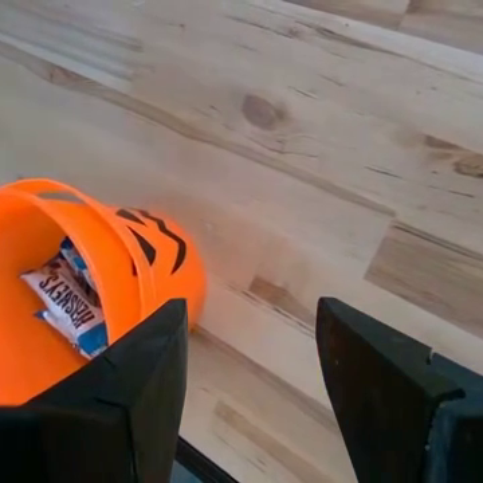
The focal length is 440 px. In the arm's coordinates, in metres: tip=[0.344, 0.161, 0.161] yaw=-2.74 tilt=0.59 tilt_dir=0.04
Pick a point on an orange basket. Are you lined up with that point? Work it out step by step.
Orange basket: at (14, 357)
Spot straight below the gripper: (391, 234)
Error right in the image: about -0.218 m
Error up in the image: about -0.090 m
Image right, in the arm's axes = (cos(yaw), sin(yaw)) = (cos(-2.74), sin(-2.74)) = (-0.920, -0.391)
Image up, in the arm's axes = (-sin(yaw), cos(yaw)) = (0.391, -0.920)
Move = error right * image right + error up * image up = -0.218 * (-0.920, -0.391) + (-0.090) * (0.391, -0.920) = (0.165, 0.168) m
New position = tip + move = (0.344, 0.161) + (0.165, 0.168) = (0.509, 0.329) m
Distance to move = sqrt(0.165^2 + 0.168^2) = 0.235 m
Lined up (within 0.02 m)? 0.235 >= 0.02, so no
